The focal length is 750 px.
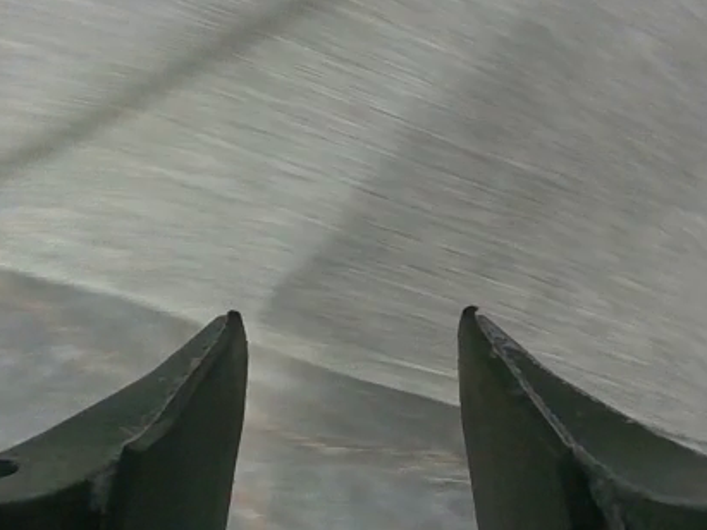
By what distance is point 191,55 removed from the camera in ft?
0.525

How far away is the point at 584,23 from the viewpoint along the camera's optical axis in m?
0.159

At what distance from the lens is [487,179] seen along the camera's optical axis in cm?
17.0

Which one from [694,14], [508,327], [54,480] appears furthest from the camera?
[508,327]

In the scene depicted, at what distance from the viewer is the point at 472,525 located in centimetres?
20.0

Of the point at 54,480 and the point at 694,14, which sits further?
the point at 694,14

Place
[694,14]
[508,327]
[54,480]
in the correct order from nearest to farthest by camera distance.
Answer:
[54,480]
[694,14]
[508,327]

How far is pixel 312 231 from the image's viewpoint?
0.173 m

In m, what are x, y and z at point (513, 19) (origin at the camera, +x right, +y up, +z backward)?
(0.035, 0.053, -0.159)

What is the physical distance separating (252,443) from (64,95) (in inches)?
3.74

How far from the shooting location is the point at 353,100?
0.536 feet

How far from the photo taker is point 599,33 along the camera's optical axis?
0.525 ft

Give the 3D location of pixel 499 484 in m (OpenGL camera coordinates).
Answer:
(0.021, -0.031, -0.106)

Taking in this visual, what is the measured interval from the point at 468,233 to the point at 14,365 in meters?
0.115

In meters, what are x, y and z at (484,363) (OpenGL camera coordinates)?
(0.021, -0.016, -0.118)

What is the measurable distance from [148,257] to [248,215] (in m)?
0.026

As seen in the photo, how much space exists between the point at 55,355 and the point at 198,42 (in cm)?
8.4

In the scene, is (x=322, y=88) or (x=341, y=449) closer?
(x=322, y=88)

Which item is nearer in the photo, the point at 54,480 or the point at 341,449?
the point at 54,480

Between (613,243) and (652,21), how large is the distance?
5.0cm

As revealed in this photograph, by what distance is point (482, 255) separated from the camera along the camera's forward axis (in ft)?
0.576

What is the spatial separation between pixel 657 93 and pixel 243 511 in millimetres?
145

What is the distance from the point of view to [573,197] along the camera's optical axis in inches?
6.75
